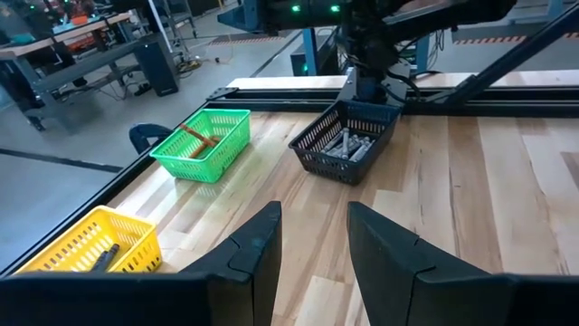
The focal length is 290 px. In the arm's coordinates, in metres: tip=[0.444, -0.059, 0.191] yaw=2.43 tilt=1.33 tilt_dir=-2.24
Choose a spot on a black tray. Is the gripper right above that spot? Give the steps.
Black tray: at (311, 155)
Going straight down, the gripper lands: below the picture
Error right in the picture ~ -0.005 m
Error up in the picture ~ 0.262 m
Picture right, in the arm's axes = (cos(yaw), sin(yaw)) = (cos(2.43), sin(2.43)) = (-0.757, 0.653)
Picture up, in the arm's axes = (-sin(yaw), cos(yaw)) = (-0.653, -0.757)
Move = error right * picture right + error up * picture up = -0.005 * (-0.757, 0.653) + 0.262 * (-0.653, -0.757) = (-0.167, -0.202) m
Target = tip + move = (0.444, -0.059) + (-0.167, -0.202) = (0.277, -0.261) m
Distance to move = sqrt((-0.167)**2 + (-0.202)**2) = 0.262 m
Lined up (within 0.02 m)? 0.262 >= 0.02, so no
